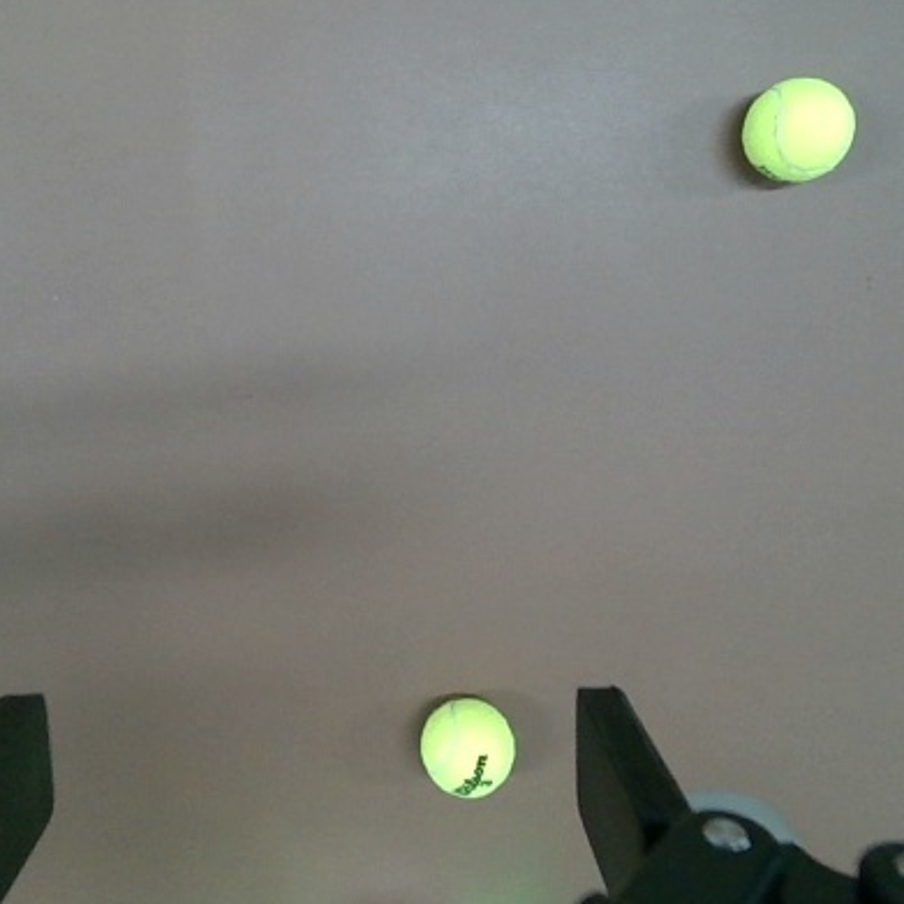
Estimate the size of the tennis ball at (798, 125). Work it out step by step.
Actual size ~ 6.4 cm
Endpoints: (798, 79), (798, 181)
Size in pixels = 181 - 79 = 102 px
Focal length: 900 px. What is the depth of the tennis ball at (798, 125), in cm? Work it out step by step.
Distance from the camera = focal length * actual size / size in pixels = 900 * 6.4 / 102 = 56.5 cm
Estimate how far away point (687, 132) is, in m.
0.617
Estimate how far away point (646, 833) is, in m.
0.114
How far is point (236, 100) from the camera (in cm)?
61.6
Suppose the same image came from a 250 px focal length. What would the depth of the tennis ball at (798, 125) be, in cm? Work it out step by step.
Distance from the camera = focal length * actual size / size in pixels = 250 * 6.4 / 102 = 15.7 cm
